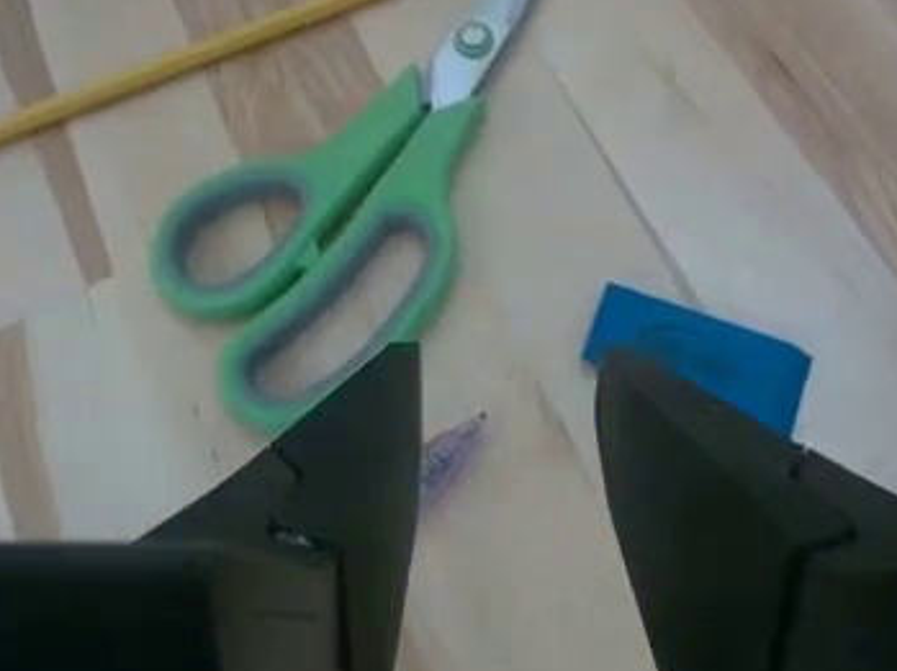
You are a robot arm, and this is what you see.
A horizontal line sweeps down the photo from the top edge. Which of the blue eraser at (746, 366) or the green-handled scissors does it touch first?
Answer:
the green-handled scissors
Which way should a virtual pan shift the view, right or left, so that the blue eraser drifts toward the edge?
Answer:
left
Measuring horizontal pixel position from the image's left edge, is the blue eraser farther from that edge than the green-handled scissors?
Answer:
yes
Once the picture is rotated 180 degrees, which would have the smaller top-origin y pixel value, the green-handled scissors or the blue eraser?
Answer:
the blue eraser
